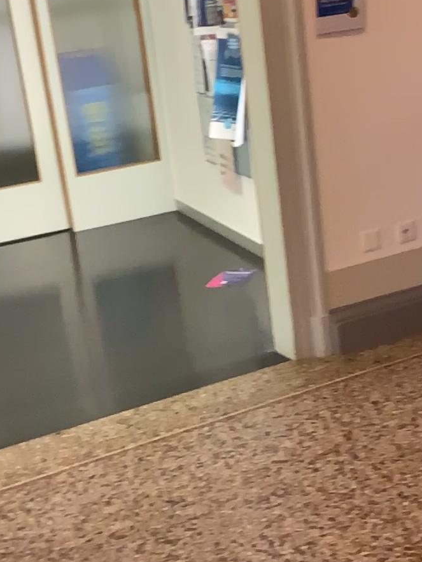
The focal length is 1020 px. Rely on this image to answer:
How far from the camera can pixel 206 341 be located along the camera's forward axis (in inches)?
173

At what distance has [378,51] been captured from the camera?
3904 millimetres

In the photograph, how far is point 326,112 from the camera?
3855mm

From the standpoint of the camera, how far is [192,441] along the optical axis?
349 cm

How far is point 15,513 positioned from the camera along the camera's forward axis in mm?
3171

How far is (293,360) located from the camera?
4.02 meters

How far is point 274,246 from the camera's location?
3935 mm

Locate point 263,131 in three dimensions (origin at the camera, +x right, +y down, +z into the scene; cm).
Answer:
(20, -56, 379)

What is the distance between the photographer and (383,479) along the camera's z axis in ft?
10.1

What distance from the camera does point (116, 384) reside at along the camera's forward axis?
406cm
